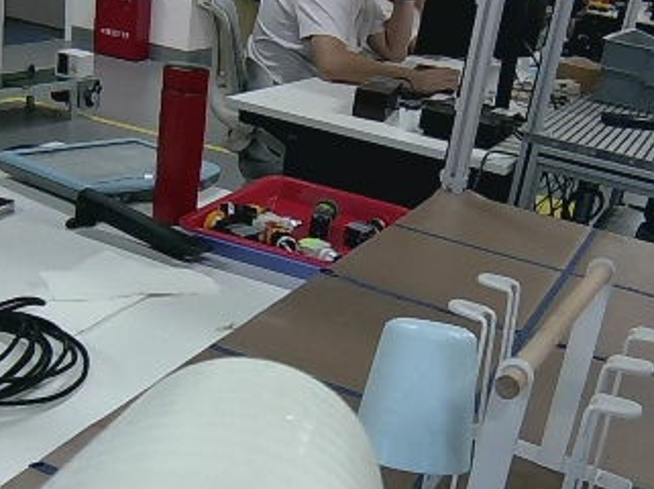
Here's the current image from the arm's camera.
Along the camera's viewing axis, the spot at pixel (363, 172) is 2.2 m out.
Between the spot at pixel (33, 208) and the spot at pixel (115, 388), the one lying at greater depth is the spot at pixel (33, 208).
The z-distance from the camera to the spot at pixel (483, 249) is 1.2 m.
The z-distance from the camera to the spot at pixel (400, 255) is 1.2 m.
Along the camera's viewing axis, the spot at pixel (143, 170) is 1.5 m out.
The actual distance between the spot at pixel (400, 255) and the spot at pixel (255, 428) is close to 1.0 m.
